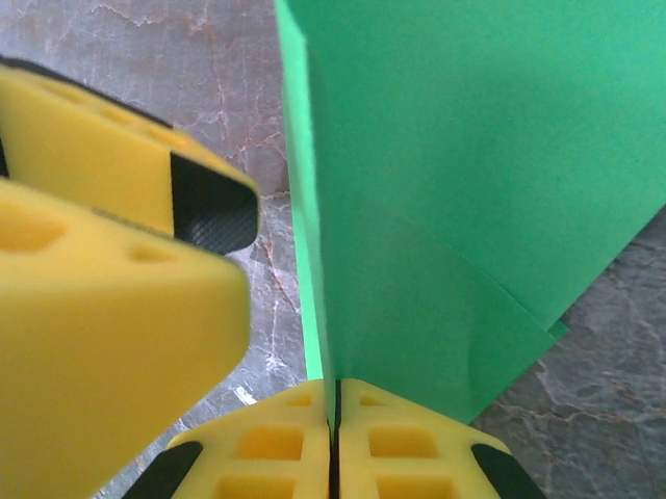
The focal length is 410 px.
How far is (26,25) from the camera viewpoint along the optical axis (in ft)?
0.834

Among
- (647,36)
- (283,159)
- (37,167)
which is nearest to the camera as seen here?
(647,36)

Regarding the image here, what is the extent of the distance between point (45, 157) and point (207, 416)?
102mm

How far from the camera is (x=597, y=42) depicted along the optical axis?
0.222 feet

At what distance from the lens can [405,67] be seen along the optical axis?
8.4 cm

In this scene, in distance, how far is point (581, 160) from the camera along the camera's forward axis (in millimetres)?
69

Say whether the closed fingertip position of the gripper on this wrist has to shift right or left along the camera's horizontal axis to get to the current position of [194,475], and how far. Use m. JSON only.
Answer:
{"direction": "left", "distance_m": 0.020}

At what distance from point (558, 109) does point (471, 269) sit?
0.107ft

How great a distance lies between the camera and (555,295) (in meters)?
0.075

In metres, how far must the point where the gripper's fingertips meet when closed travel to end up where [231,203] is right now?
0.052

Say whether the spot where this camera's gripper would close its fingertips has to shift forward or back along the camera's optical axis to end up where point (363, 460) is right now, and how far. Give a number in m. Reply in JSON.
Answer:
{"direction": "back", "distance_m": 0.034}

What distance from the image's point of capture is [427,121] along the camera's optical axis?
0.082 meters

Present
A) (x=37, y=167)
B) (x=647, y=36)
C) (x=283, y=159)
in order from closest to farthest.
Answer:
(x=647, y=36)
(x=37, y=167)
(x=283, y=159)

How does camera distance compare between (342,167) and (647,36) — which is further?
(342,167)

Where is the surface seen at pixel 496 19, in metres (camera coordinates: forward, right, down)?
(0.075, 0.030, -0.043)

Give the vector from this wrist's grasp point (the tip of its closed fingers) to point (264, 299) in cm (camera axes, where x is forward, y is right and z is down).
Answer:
(3.3, -2.3, -1.8)

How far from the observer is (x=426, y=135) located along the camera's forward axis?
8.3cm

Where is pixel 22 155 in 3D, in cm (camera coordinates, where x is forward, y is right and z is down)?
(8.6, -6.7, -1.9)

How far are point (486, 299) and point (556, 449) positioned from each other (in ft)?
0.104

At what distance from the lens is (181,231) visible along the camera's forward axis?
96 mm

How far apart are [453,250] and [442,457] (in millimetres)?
39

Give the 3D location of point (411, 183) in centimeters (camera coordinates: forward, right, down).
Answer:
(8.5, 1.6, -1.3)

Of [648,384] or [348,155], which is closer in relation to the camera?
[648,384]

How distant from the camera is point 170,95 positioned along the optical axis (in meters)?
0.157

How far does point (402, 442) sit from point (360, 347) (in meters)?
0.025
